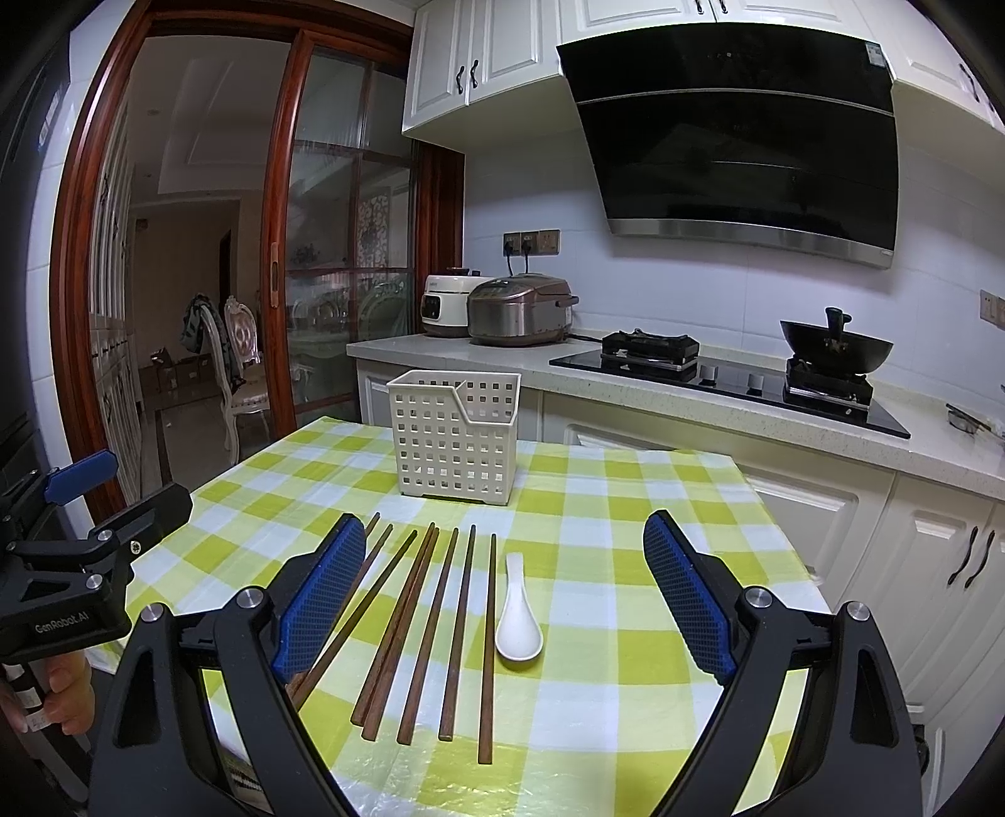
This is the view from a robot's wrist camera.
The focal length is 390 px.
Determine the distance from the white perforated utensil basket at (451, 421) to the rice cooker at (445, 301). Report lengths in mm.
949
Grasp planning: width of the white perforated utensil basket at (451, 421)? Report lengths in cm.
14.7
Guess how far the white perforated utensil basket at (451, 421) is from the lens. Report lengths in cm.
43.9
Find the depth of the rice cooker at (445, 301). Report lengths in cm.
128.9
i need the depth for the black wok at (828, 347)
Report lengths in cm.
57.1
